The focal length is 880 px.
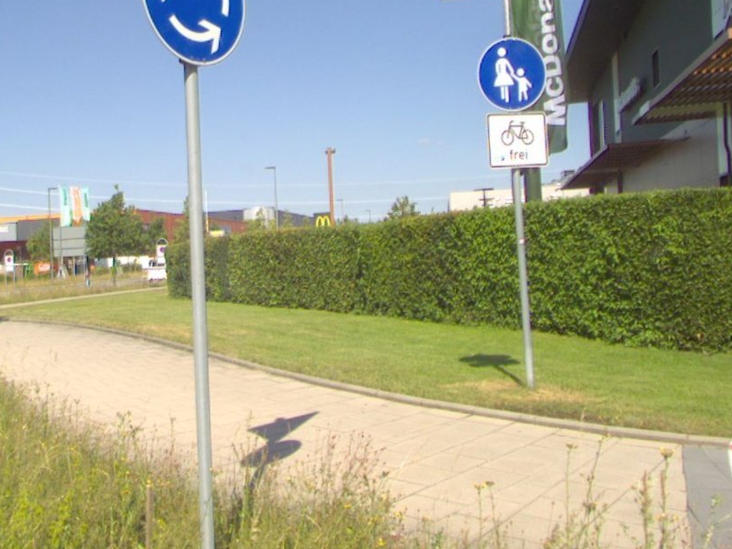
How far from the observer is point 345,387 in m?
8.23

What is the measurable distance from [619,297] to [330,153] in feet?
100

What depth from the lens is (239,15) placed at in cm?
388

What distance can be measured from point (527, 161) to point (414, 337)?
4.83m

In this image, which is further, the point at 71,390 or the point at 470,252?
the point at 470,252

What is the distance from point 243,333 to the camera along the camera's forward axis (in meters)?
12.9

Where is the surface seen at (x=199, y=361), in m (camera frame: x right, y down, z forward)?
(-1.98, 1.01, 10.34)

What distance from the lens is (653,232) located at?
34.9ft

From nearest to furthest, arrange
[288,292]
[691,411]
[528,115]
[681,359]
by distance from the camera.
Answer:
[691,411], [528,115], [681,359], [288,292]

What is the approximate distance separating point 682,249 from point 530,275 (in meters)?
2.26

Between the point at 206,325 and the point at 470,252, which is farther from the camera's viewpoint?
the point at 206,325

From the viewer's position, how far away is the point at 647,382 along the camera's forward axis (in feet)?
28.4

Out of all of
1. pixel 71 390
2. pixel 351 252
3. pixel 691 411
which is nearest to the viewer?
pixel 691 411

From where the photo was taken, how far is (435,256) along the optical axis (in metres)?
13.9

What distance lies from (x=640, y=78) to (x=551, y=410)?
28.9 m

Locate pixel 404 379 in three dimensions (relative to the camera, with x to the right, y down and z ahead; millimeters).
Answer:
(322, 955, 8628)

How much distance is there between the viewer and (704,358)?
10209 millimetres

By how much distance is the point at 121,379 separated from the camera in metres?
9.22

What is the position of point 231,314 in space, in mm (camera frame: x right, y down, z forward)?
(-2600, 749, 16899)

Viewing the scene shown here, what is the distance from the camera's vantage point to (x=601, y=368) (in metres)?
9.59

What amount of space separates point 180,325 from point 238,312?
3317 millimetres

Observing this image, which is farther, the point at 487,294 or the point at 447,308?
the point at 447,308

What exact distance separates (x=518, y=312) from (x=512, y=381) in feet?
13.4
